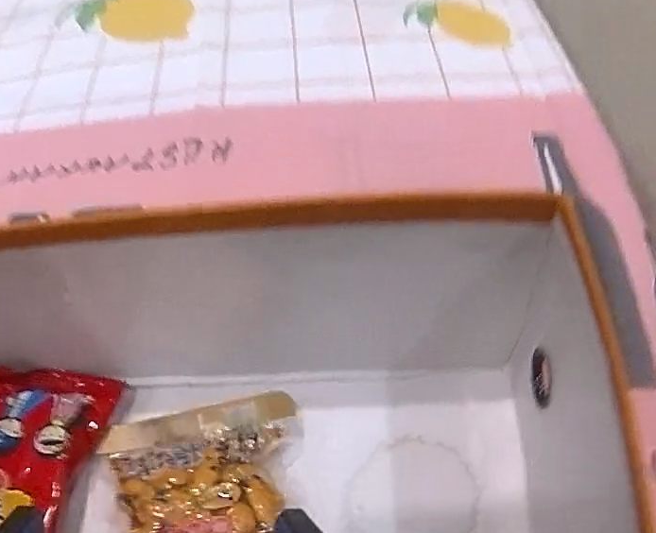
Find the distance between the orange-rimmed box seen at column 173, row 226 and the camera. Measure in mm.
236 millimeters

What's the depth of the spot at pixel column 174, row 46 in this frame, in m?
0.491 meters

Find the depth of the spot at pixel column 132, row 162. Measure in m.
0.412 meters

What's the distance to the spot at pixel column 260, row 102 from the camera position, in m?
0.443 meters

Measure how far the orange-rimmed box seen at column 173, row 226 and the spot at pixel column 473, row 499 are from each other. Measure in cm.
16.5 centimeters

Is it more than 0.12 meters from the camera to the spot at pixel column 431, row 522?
yes

